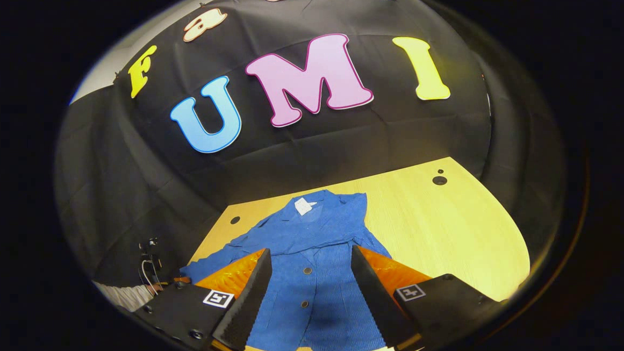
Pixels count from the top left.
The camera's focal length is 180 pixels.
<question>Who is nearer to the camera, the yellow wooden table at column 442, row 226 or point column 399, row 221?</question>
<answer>The yellow wooden table at column 442, row 226.</answer>
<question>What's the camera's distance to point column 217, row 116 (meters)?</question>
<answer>Roughly 0.557 m.</answer>
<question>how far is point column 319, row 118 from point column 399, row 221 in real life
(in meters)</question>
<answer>Roughly 0.440 m.</answer>
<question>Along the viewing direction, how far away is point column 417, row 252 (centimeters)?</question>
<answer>Roughly 29.7 cm.</answer>
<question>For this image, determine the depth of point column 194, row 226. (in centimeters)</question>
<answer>Roughly 79.8 cm.</answer>
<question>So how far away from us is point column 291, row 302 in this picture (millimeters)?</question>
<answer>Roughly 274 mm.</answer>
